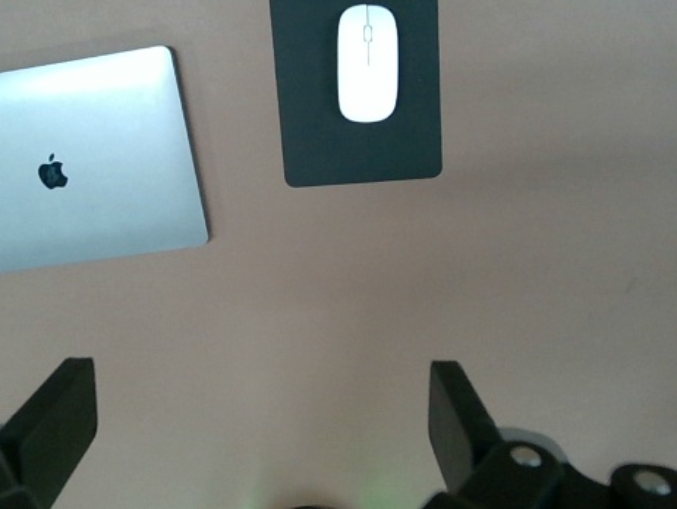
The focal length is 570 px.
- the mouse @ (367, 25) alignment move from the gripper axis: right by 76 millimetres / up by 171 millimetres
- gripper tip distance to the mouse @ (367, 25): 436 millimetres
